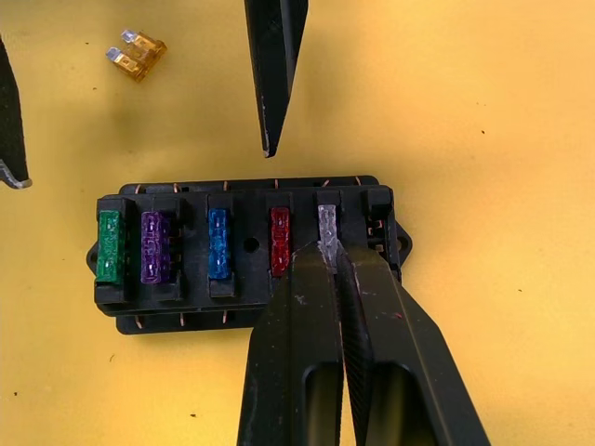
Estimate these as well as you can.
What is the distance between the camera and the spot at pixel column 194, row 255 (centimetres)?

11.5

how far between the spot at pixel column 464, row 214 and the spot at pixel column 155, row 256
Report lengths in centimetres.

11.1

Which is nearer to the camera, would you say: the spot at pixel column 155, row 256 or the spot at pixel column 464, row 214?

spot at pixel column 155, row 256

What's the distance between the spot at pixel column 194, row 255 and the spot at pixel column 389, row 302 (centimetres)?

6.9

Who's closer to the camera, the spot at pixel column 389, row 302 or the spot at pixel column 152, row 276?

spot at pixel column 389, row 302

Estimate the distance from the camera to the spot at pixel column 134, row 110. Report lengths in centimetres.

14.4

